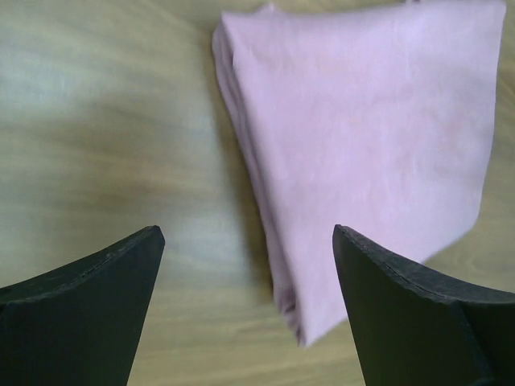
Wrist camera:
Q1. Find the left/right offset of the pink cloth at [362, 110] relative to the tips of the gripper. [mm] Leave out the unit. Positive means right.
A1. 80

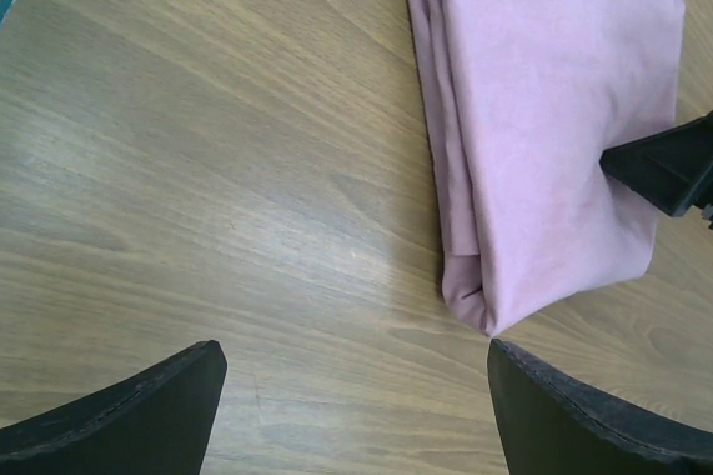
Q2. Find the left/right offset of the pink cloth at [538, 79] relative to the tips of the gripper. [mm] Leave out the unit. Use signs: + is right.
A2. 106

